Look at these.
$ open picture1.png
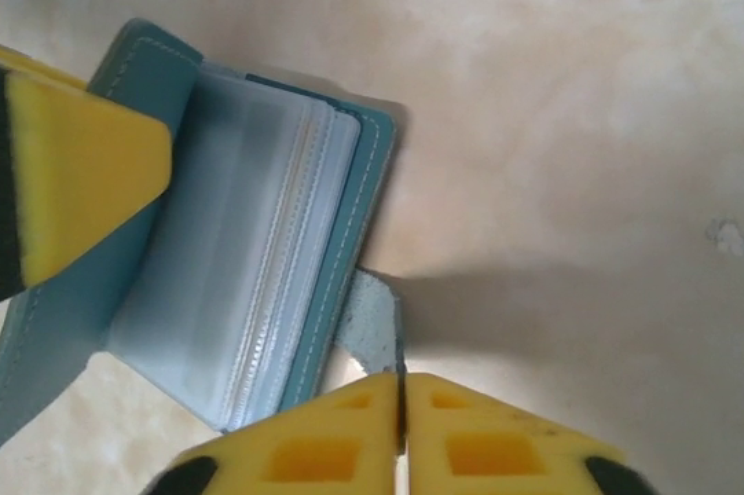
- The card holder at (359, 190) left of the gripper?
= yes
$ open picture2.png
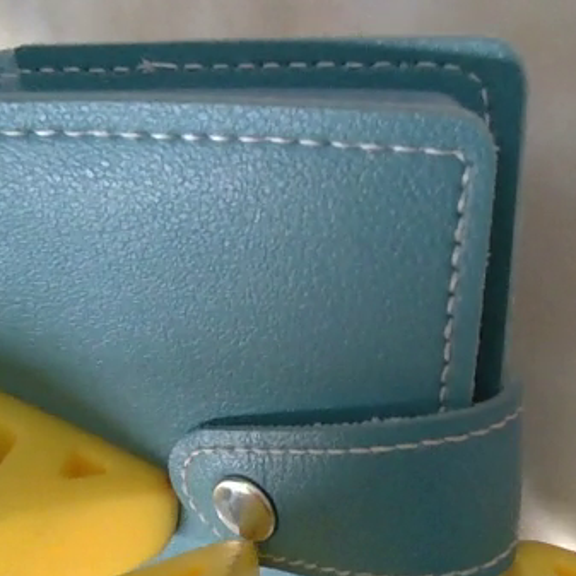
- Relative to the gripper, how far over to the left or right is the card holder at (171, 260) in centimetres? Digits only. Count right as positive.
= -2.4
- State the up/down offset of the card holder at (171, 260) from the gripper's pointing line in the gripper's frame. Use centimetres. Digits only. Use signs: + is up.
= 4.5
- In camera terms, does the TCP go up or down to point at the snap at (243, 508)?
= up
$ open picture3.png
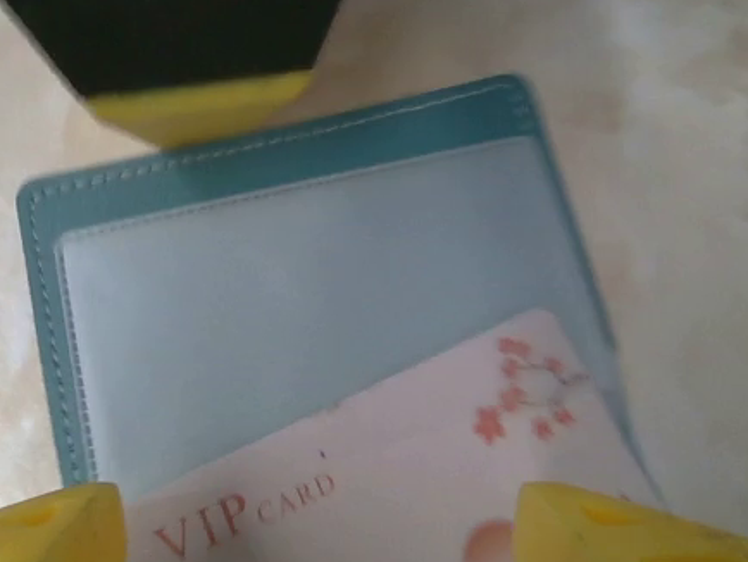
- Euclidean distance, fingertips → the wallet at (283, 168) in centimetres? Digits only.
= 7.2
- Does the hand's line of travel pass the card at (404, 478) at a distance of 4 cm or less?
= yes
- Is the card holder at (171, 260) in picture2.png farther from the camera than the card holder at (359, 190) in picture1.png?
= no
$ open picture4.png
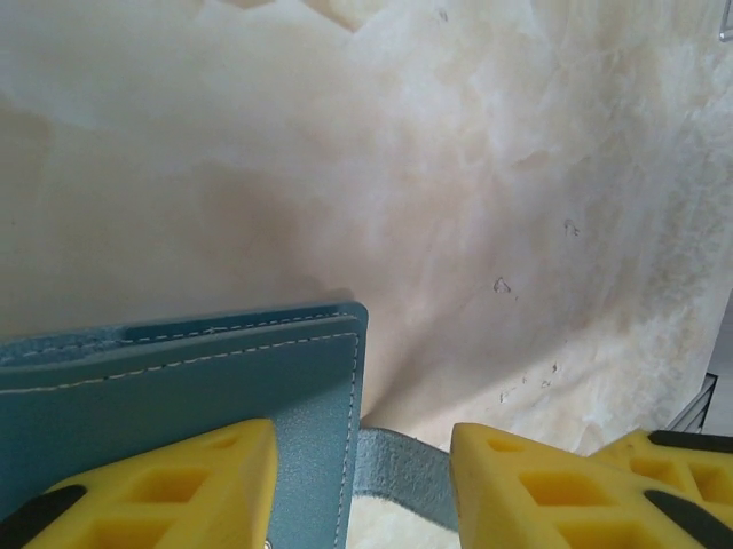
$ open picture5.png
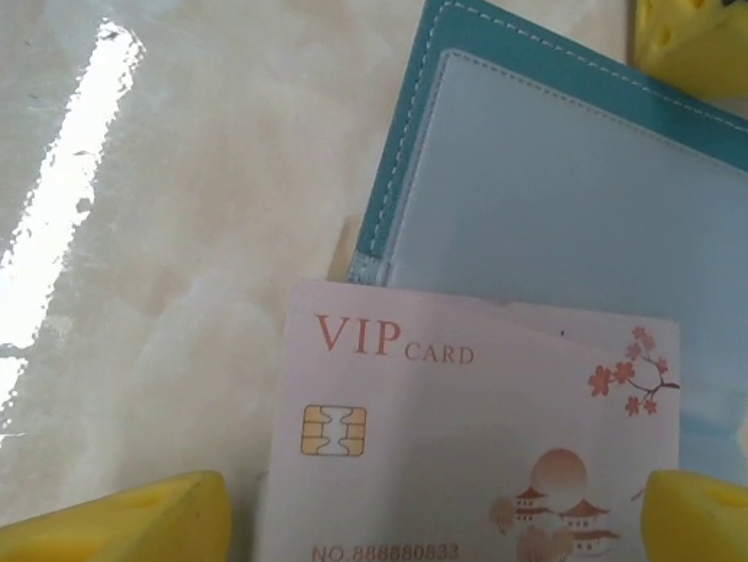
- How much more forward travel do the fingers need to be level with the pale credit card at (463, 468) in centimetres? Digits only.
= 1.4
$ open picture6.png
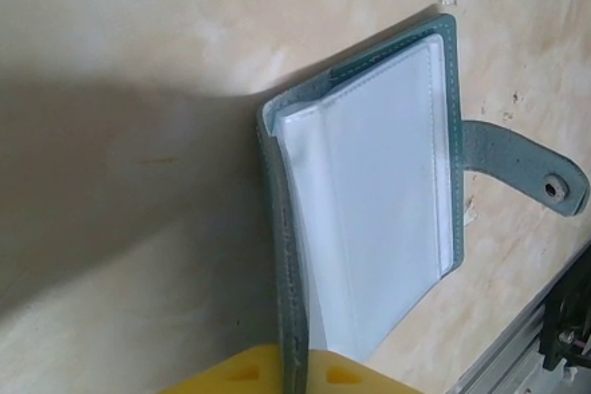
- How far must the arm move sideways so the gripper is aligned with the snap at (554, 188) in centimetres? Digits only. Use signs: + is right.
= 8.2
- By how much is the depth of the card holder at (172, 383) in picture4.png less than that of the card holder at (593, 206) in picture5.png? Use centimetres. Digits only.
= 4.9
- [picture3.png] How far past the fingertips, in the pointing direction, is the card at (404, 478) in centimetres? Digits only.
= 2.7
